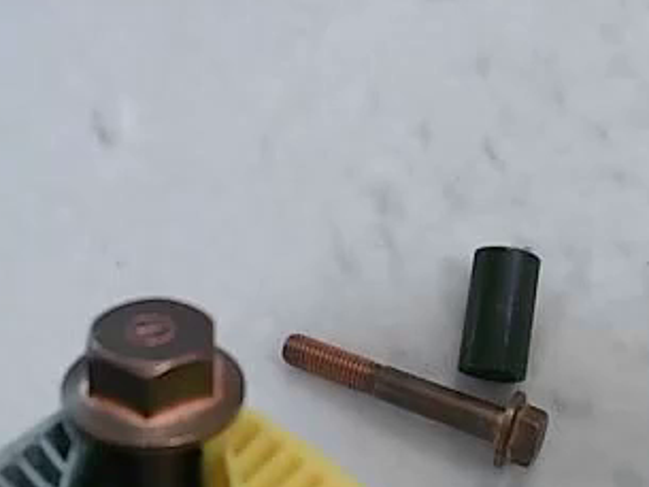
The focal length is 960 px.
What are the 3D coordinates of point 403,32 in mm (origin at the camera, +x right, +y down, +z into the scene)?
(24, -67, 311)

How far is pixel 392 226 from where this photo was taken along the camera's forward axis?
29.1 cm

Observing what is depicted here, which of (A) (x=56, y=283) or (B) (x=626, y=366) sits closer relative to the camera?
(B) (x=626, y=366)

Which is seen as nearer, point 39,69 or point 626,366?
point 626,366

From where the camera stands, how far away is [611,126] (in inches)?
11.31

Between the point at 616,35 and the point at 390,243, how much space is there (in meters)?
0.089

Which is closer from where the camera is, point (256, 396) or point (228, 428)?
point (228, 428)

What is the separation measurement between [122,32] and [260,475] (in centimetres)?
26.0

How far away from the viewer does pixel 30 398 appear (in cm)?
30.0

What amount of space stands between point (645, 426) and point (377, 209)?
3.71 inches

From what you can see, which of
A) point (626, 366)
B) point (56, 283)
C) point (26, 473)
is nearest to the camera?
point (26, 473)

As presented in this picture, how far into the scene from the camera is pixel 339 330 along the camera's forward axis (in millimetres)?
284

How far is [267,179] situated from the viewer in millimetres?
306

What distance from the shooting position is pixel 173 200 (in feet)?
1.019

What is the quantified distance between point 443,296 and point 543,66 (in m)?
0.076

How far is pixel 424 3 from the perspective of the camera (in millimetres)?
313

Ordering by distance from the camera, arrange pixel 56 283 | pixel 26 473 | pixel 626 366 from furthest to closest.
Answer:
1. pixel 56 283
2. pixel 626 366
3. pixel 26 473

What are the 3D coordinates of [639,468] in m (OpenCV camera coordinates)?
(0.079, 0.058, 0.256)

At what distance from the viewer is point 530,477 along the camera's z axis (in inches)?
10.25

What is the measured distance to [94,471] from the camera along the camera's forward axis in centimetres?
10.6

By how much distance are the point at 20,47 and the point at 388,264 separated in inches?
6.39

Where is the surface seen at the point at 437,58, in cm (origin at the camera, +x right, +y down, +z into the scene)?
(3.4, -5.7, 30.6)

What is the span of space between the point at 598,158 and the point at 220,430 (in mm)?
204
